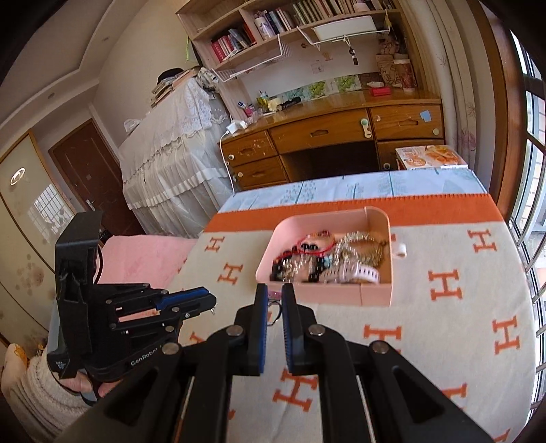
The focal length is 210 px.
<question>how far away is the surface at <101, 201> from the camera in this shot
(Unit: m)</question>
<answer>approximately 2.328 m</answer>
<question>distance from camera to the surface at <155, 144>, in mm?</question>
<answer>approximately 1336 mm</answer>
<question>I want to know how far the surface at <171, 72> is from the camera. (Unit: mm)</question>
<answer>approximately 1073 mm</answer>
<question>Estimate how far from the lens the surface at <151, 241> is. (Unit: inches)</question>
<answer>approximately 38.7 in</answer>
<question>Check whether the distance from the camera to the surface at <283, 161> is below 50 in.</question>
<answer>yep</answer>
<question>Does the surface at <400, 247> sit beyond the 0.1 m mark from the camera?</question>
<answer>yep</answer>
